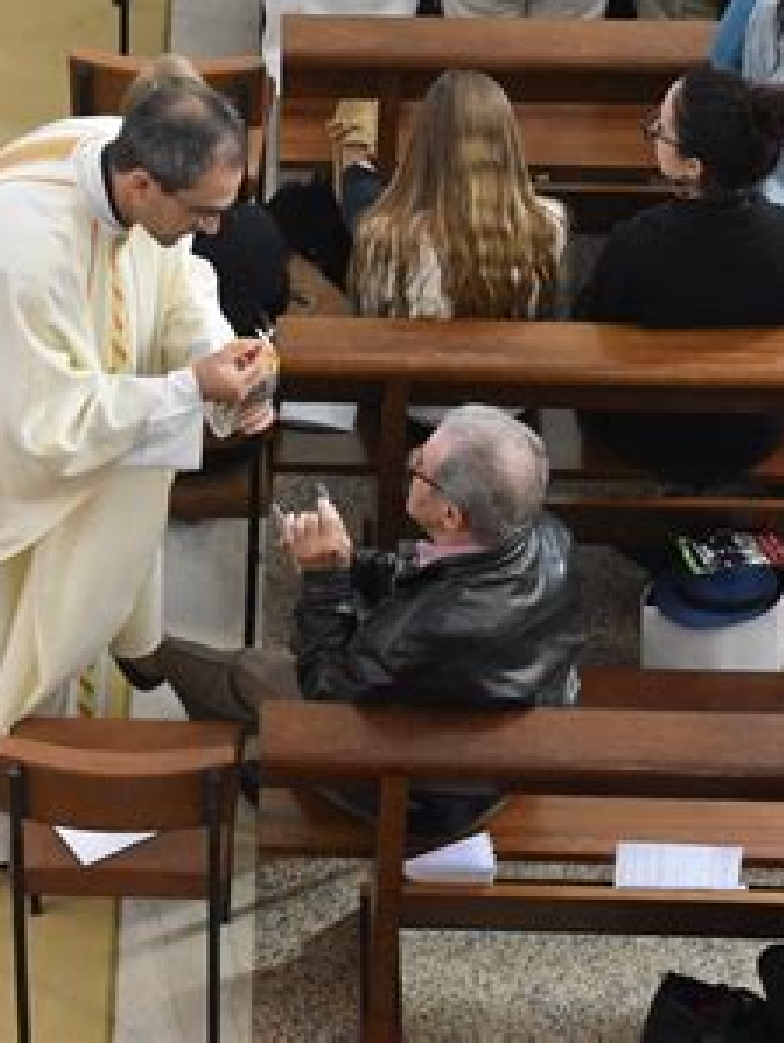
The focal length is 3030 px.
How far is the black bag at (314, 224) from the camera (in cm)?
691.8
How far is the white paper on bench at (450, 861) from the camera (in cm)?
537.9
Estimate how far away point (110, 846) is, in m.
5.453
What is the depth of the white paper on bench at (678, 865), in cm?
540.4
